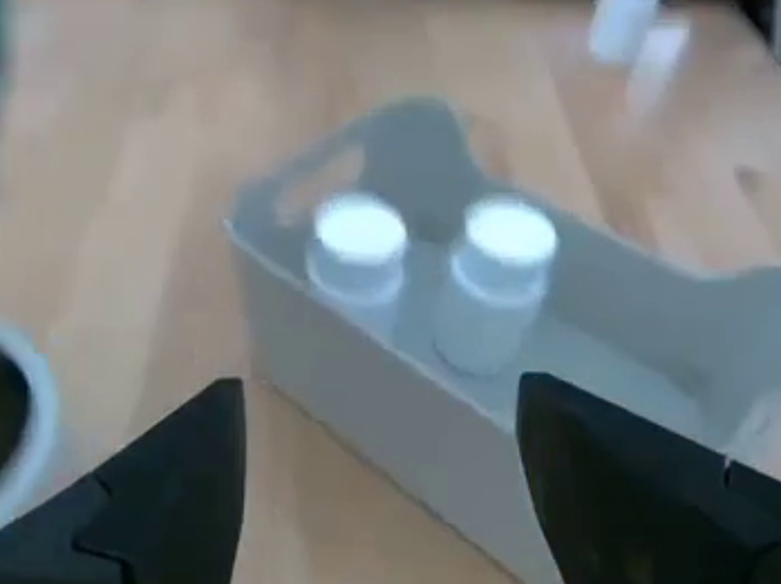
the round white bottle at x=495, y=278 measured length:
7.8 centimeters
